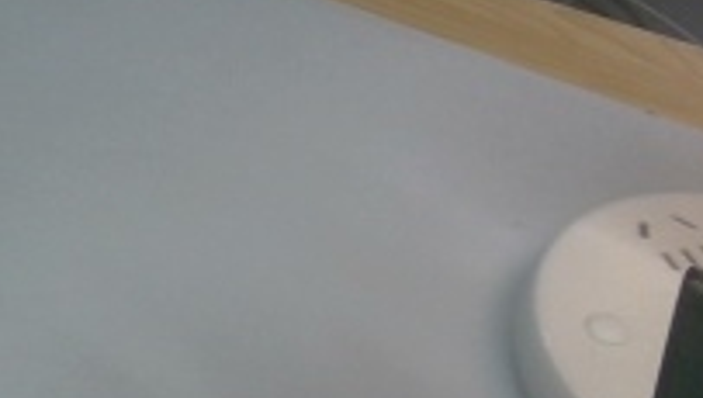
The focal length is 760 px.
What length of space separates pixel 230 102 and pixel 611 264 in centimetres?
18.4

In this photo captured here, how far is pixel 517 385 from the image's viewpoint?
25.1cm

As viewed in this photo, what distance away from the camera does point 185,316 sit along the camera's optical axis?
26.3 centimetres

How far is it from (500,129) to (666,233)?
10.1cm

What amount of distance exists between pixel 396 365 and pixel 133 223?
11.9cm

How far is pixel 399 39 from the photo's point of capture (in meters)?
0.398

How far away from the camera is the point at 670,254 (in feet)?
0.838

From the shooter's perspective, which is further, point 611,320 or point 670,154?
point 670,154

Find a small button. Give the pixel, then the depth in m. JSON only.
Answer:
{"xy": [604, 333], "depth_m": 0.232}

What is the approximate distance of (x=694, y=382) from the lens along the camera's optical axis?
90mm

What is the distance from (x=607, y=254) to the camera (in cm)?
25.5

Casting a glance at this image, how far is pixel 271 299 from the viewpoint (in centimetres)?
27.1

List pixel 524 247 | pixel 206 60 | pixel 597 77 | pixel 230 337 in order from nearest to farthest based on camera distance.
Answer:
pixel 230 337
pixel 524 247
pixel 206 60
pixel 597 77

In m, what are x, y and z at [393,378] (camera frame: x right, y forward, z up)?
(0.013, 0.250, -0.059)

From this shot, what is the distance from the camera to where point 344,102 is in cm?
35.8

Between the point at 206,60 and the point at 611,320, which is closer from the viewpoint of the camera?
the point at 611,320

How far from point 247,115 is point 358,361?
0.466 ft

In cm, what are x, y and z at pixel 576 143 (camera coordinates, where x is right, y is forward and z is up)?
(9.2, 34.3, 2.3)
